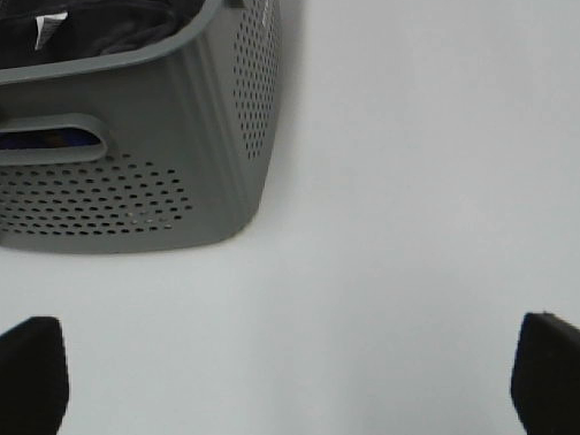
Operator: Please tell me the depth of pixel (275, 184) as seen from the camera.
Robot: 46.1 cm.
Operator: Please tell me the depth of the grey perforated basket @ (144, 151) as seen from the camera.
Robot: 33.2 cm.
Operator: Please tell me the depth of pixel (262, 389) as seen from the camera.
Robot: 36.6 cm.
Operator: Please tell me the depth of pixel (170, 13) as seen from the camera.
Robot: 45.3 cm.
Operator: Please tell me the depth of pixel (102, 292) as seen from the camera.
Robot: 42.2 cm.
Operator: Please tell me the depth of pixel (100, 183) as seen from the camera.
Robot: 35.5 cm.
